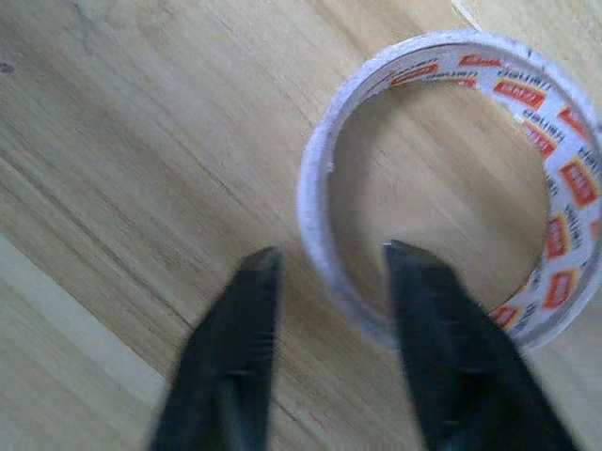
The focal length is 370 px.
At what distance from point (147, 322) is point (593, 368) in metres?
0.14

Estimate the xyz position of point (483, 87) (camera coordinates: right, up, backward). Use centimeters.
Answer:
(5.8, 4.2, -11.4)

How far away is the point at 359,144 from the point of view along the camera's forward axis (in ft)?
0.38

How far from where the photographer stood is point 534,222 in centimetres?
11.9

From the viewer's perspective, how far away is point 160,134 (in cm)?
10.9

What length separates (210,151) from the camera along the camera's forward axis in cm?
11.0

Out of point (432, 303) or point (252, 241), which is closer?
point (432, 303)

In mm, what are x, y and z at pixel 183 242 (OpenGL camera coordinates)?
(-33, -6, -110)

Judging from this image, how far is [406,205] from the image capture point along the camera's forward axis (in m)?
0.12

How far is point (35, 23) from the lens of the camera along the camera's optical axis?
105mm

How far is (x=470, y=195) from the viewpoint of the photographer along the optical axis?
117 mm

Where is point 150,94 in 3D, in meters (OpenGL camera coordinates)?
(-0.043, 0.038, -0.109)

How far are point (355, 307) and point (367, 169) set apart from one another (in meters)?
0.04

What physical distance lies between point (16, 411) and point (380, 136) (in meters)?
0.14

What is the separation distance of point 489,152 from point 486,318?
0.223 ft

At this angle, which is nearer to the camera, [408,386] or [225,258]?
[408,386]

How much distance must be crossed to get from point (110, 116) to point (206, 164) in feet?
0.10

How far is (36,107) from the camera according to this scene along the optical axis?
4.17 inches

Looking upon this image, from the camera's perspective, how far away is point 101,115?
108 mm

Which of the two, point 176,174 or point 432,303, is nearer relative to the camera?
point 432,303

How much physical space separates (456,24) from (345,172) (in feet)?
0.19
